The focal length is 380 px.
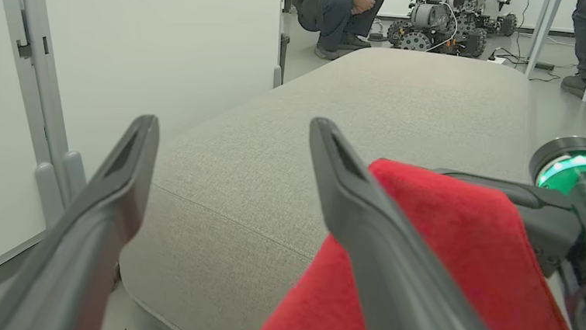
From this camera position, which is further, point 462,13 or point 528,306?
point 462,13

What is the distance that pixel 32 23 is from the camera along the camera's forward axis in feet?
2.05

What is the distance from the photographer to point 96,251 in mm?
67

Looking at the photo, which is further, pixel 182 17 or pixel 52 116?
pixel 182 17

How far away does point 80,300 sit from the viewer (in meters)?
0.06

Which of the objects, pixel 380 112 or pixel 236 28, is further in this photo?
pixel 236 28

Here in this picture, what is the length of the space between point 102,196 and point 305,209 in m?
0.43

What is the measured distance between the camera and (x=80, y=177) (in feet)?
2.66

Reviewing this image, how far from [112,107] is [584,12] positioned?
7.239 feet

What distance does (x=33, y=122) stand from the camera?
0.69 m

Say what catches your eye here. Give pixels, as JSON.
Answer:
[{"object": "seat", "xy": [347, 120]}]

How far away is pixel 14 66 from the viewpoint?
2.036 feet

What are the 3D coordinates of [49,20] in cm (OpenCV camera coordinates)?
(-47.6, -28.2, 65.3)

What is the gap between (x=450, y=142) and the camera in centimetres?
66.7

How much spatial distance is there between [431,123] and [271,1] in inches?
35.39

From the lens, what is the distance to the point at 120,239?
0.253ft

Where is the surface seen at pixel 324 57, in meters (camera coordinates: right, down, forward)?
(0.217, -0.724, 2.575)

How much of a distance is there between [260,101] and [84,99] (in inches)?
15.66
